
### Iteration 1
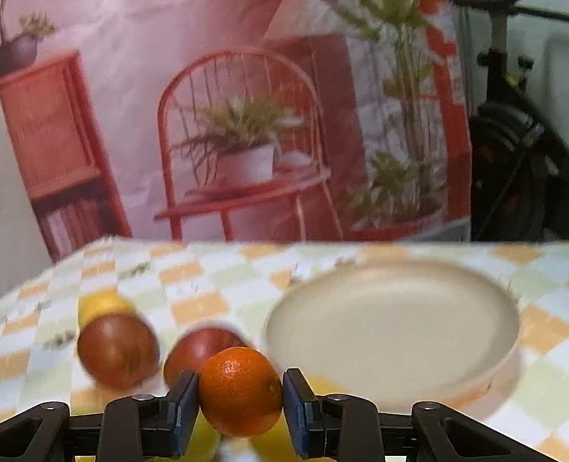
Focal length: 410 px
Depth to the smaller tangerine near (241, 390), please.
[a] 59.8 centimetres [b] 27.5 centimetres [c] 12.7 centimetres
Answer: c
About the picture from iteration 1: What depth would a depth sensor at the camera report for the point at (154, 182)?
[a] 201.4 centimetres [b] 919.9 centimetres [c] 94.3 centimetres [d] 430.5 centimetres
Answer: c
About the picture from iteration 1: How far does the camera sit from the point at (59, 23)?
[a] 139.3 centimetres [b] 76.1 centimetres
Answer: b

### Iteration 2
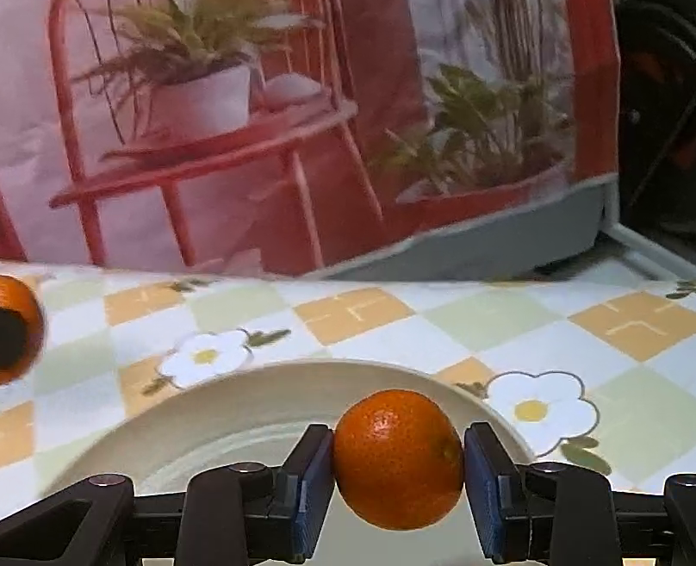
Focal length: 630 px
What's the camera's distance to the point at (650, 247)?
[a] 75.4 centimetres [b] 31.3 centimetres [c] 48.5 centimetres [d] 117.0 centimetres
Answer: d
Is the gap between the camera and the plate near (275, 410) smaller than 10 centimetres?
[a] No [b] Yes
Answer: a
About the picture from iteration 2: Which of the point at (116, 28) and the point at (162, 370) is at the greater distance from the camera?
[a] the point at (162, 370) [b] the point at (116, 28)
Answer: b

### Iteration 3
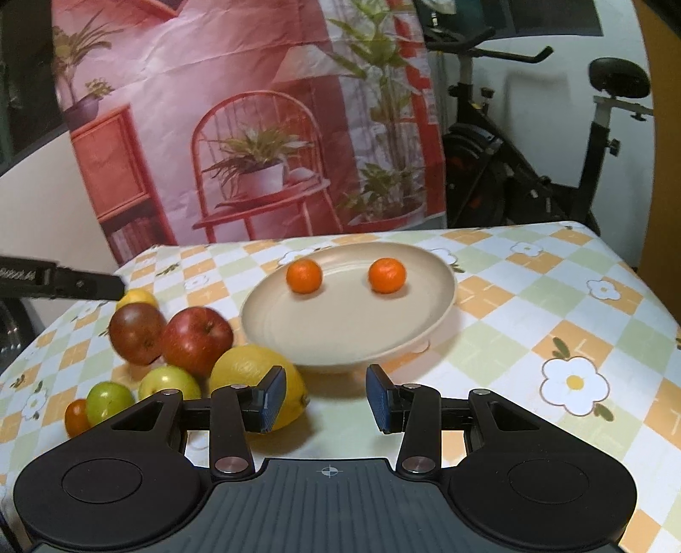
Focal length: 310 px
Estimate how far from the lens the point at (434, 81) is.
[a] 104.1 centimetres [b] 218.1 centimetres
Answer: a
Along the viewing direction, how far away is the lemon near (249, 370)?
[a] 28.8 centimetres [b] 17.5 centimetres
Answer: b
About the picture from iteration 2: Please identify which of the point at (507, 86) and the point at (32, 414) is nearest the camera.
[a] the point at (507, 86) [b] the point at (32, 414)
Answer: b
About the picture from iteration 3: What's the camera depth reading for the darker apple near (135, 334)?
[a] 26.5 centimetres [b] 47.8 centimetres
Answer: a
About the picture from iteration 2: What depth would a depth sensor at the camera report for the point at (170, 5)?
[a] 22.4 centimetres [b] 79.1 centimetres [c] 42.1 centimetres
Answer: b
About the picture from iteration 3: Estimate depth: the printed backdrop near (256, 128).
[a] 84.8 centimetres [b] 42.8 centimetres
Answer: a
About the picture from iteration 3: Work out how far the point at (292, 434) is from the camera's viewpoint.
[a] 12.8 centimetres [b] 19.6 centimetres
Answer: b
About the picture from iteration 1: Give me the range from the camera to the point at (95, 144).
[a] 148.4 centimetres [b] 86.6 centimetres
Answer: b
